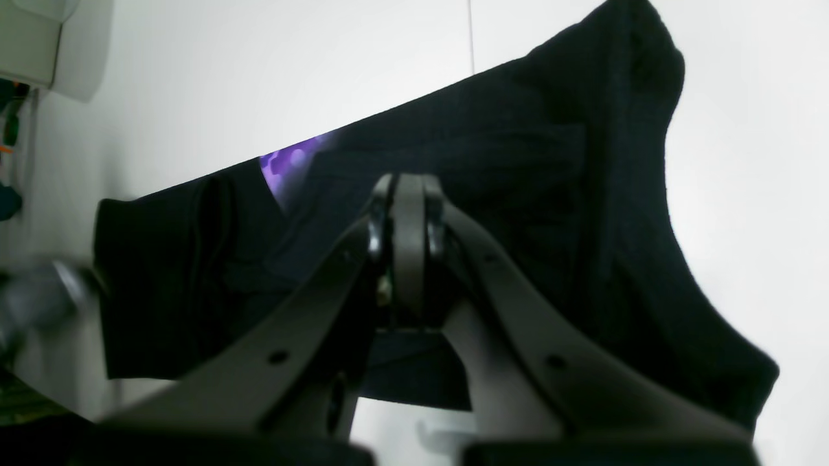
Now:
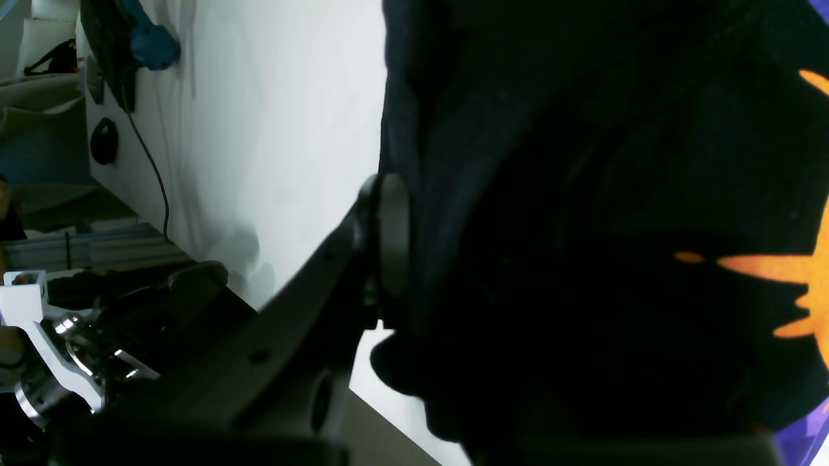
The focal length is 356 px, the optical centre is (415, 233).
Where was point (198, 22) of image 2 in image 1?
[35, 179]
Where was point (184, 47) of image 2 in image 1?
[23, 200]
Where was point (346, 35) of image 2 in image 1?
[130, 168]
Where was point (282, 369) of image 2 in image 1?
on the gripper
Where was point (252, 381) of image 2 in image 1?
on the gripper
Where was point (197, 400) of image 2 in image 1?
on the gripper
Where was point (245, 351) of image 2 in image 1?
on the gripper
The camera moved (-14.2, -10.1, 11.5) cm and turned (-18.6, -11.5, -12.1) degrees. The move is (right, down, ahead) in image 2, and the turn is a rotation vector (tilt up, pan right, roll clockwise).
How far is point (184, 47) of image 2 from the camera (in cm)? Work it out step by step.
Match in image 1: (23, 200)
Lens distortion: too large to triangulate
Depth ≈ 43.2 cm
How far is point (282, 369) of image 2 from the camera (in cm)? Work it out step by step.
Match in image 1: it moves with the camera, so can't triangulate
Depth ≈ 5.5 cm
